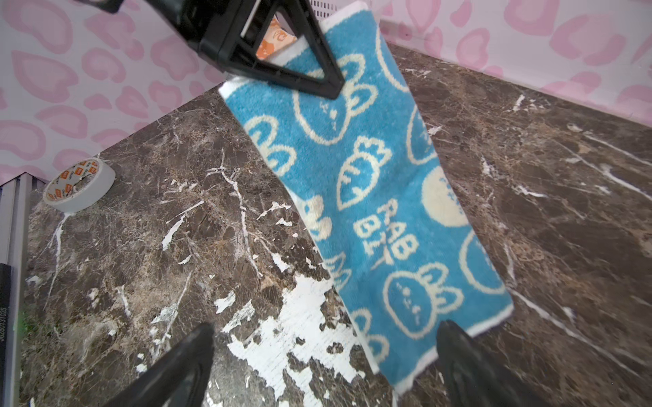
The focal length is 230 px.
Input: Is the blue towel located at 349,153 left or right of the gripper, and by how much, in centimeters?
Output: right 2.3 centimeters
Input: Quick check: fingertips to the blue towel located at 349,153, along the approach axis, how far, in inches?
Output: 4.5 inches
